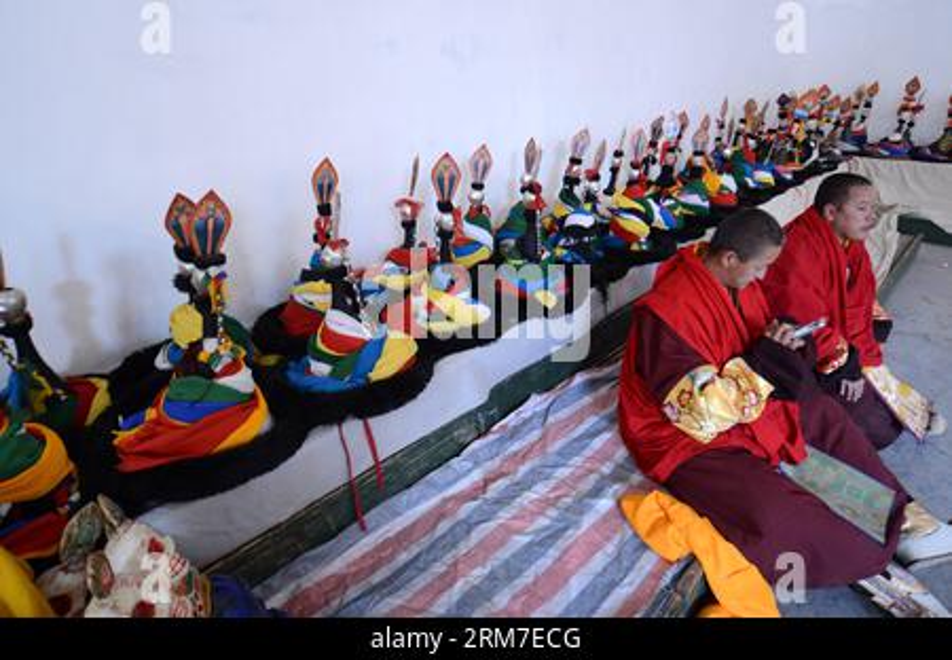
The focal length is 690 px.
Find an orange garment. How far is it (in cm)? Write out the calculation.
Pixel: (705, 546)
Edge pixels: (627, 493), (777, 616)
Size in the image = √((777 − 627)² + (616 − 493)²) = 194 px
Actual size ≈ 43.6 cm
Distance = focal length × actual size ÷ size in the image = 690 × 43.6 ÷ 194 = 155.1 cm
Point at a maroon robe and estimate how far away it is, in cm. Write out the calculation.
Pixel: (754, 472)
Edge pixels: (635, 305), (868, 576)
Size in the image = √((868 − 635)² + (576 − 305)²) = 357 px
Actual size ≈ 82.1 cm
Distance = focal length × actual size ÷ size in the image = 690 × 82.1 ÷ 357 = 158.7 cm
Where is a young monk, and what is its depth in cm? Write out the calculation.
Pixel: (847, 309)
Edge pixels: (819, 187), (887, 445)
Size in the image = √((887 − 819)² + (445 − 187)²) = 267 px
Actual size ≈ 83.0 cm
Distance = focal length × actual size ÷ size in the image = 690 × 83.0 ÷ 267 = 214.5 cm
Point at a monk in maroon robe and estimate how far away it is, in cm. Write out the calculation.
Pixel: (745, 409)
Edge pixels: (669, 261), (826, 582)
Size in the image = √((826 − 669)² + (582 − 261)²) = 357 px
Actual size ≈ 87.3 cm
Distance = focal length × actual size ÷ size in the image = 690 × 87.3 ÷ 357 = 168.7 cm
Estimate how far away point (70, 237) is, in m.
1.506
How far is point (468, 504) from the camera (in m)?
1.671
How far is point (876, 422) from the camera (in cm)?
214.5
